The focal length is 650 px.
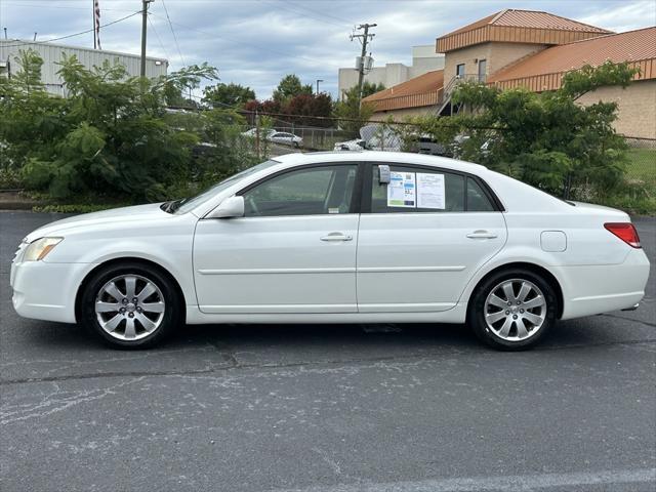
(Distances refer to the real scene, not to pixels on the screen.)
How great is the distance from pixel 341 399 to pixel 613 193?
1163 cm

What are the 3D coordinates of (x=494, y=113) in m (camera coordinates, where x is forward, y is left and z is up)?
(13.02, -3.35, 2.67)

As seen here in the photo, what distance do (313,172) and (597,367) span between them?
2682mm

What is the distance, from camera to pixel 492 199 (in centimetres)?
527

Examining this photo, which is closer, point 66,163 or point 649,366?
point 649,366

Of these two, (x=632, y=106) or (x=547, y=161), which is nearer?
(x=547, y=161)

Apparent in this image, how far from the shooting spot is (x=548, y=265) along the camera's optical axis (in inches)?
203

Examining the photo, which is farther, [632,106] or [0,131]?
[632,106]

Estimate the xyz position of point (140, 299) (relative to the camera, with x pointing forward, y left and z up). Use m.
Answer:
(4.91, 1.42, -0.41)

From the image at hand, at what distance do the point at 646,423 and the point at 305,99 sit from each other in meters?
62.2

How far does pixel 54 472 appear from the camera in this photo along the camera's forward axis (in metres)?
3.24

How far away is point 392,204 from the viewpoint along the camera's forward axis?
16.9ft

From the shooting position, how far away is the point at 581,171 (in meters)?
13.2

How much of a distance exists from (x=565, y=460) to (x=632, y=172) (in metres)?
14.3

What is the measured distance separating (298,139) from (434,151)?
4752mm

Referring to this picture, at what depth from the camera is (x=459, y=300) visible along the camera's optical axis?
17.0ft

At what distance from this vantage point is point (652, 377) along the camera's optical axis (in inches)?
189

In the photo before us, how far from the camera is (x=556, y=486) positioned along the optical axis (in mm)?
3234

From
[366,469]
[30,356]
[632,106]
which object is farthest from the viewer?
[632,106]

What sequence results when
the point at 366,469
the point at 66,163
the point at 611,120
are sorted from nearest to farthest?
1. the point at 366,469
2. the point at 66,163
3. the point at 611,120

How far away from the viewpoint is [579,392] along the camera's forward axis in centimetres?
448

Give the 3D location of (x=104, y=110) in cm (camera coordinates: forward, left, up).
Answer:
(1090, 377, 228)

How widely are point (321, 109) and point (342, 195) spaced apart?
196ft
